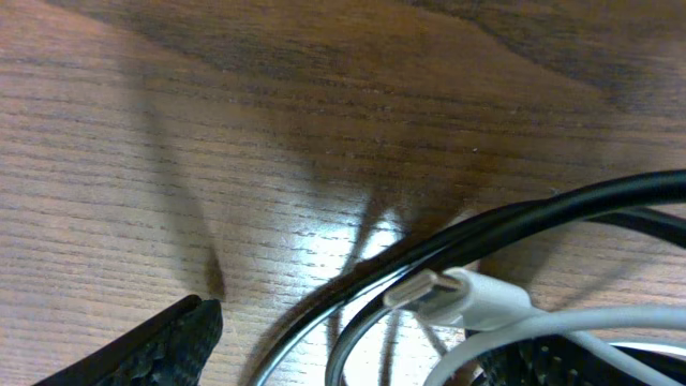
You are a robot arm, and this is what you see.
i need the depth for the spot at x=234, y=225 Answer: Around 88 mm.
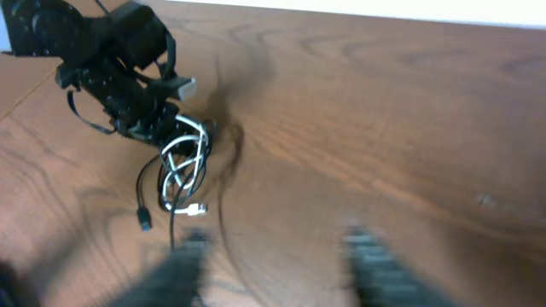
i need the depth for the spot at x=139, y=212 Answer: Around 444 mm.
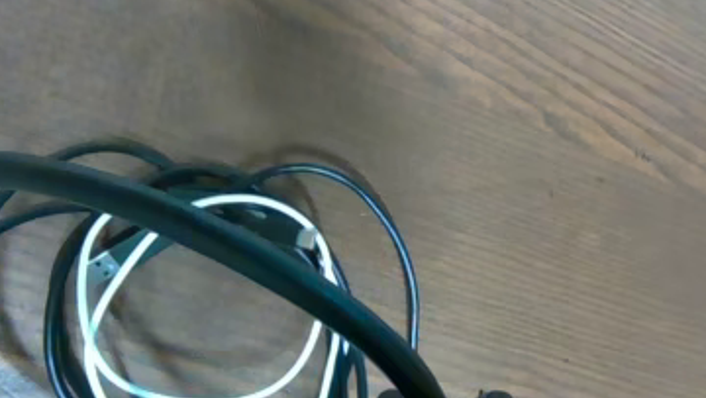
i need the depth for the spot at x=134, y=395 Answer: Around 283 mm.
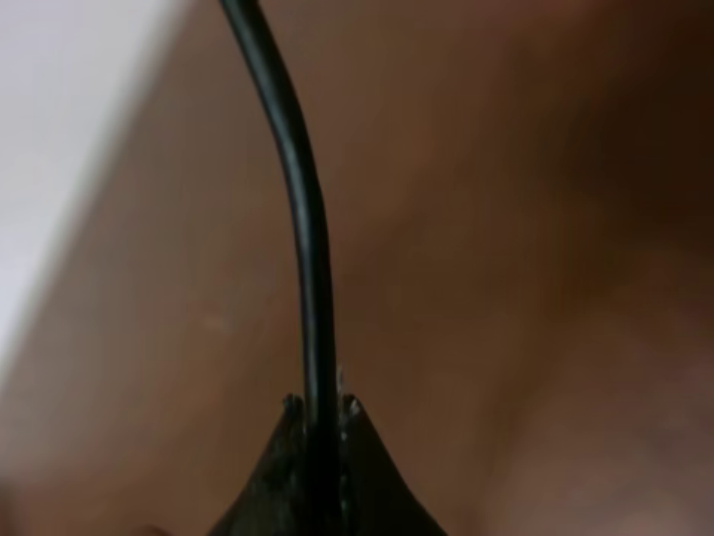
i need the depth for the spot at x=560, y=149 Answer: Around 199 mm.
